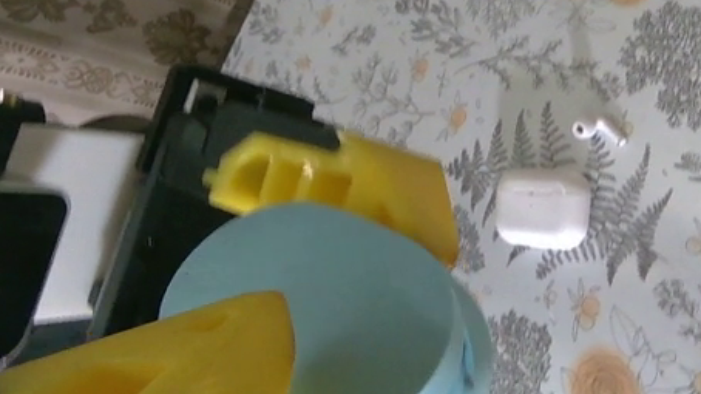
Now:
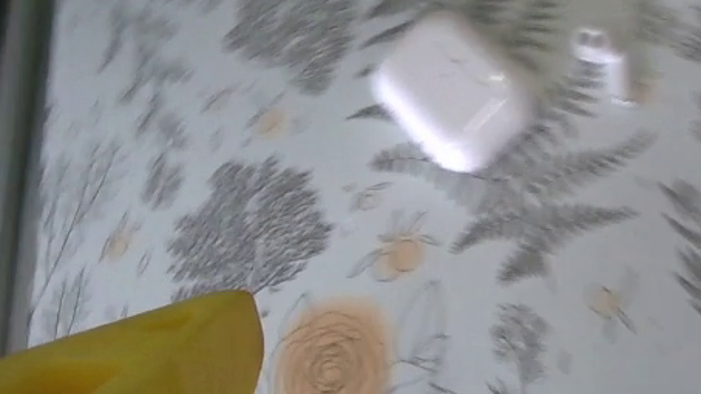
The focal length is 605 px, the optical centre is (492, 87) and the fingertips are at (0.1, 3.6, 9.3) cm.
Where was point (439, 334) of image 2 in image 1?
[636, 329]
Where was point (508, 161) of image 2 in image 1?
[595, 218]
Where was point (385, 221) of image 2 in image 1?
[568, 299]
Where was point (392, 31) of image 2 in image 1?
[490, 204]
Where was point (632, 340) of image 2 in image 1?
out of view
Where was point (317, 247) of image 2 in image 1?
[548, 340]
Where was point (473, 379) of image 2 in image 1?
[669, 336]
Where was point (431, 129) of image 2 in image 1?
[549, 235]
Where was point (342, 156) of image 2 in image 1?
[520, 286]
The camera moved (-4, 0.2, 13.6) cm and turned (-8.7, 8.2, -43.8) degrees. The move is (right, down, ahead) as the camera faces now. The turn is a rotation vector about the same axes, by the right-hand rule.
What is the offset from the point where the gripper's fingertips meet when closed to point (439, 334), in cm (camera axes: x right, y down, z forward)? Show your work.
Same point in image 1: (636, 329)
Lens distortion: small
Corrected for the turn = (636, 329) rotated by (8.7, -8.2, 43.8) degrees = (387, 234)
Shift in y = 234 - 334 = -100 px
Pixels from centre = 234 - 87 = 147 px
Depth = (focal length * move down - pixels from centre * move ahead) / shift = (605 * 0.2 - 147 * 13.6) / (-100) = (121 - 1999.2) / (-100) = -1878.2 / (-100) = 18.8 cm
Right of the camera = (x - centre x) * depth / focal length = (439 - 492) * 18.8 / 605 = -1.6 cm
Down from the camera = (y - centre y) * depth / focal length = (334 - 87) * 18.8 / 605 = 7.7 cm
From the fingertips = (right, down, depth) - fingertips = (-1.6, 7.7, 18.8) - (0.1, 3.6, 9.3) = (-1.7, 4.1, 9.5) cm
If I closed now, would that point be between the fingertips? no
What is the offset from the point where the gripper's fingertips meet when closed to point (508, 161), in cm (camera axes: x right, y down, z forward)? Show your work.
Same point in image 1: (595, 218)
Lens distortion: small
Corrected for the turn = (595, 218) rotated by (8.7, -8.2, 43.8) degrees = (431, 135)
Shift in x = 431 - 508 = -77 px
Pixels from centre = 431 - 492 = -61 px
Depth = (focal length * move right - pixels from centre * move ahead) / shift = (605 * (-4) - (-61) * 13.6) / (-77) = (-2420 - (-829.6)) / (-77) = -1590.4 / (-77) = 20.7 cm
Right of the camera = (x - centre x) * depth / focal length = (508 - 492) * 20.7 / 605 = 0.5 cm
Down from the camera = (y - centre y) * depth / focal length = (161 - 87) * 20.7 / 605 = 2.5 cm
From the fingertips = (right, down, depth) - fingertips = (0.5, 2.5, 20.7) - (0.1, 3.6, 9.3) = (0.4, -1.1, 11.4) cm
If I closed now, would that point be between the fingertips? no
